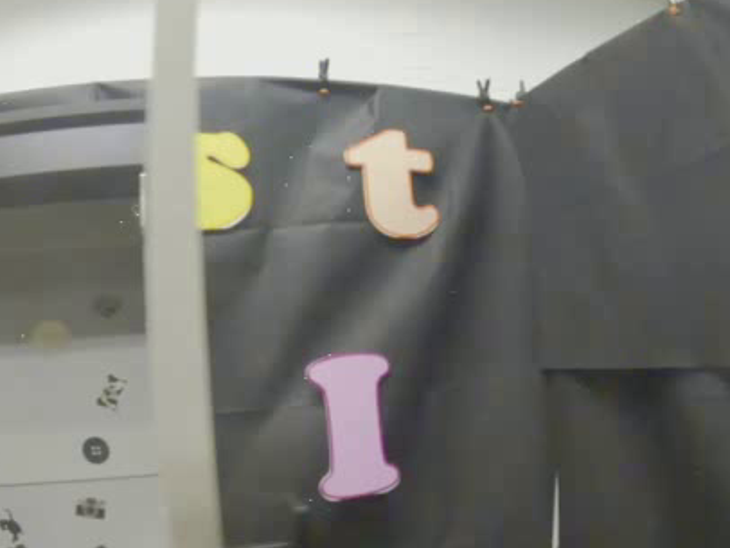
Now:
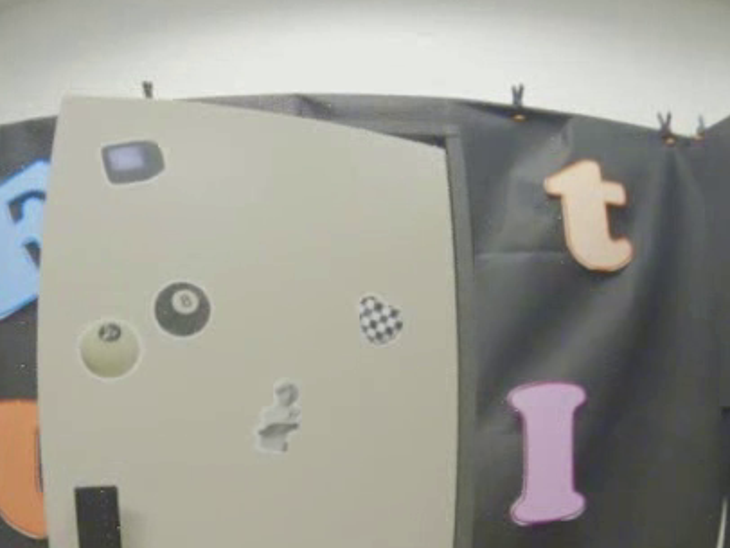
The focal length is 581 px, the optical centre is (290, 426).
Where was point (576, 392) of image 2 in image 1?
[379, 362]
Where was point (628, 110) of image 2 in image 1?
[442, 78]
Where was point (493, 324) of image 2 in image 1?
[291, 298]
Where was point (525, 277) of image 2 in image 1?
[323, 249]
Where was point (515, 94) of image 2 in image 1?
[320, 68]
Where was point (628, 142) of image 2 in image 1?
[440, 110]
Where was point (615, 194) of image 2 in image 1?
[421, 162]
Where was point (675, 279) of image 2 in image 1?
[489, 243]
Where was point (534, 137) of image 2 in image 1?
[338, 110]
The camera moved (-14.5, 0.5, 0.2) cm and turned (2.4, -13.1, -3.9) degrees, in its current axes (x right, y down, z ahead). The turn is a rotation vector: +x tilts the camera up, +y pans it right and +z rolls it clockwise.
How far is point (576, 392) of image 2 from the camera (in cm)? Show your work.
Same point in image 1: (379, 362)
Lens distortion: too large to triangulate
Depth ~ 102.3 cm
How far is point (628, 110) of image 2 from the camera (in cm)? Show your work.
Same point in image 1: (442, 78)
Lens distortion: too large to triangulate
Depth ~ 100.5 cm
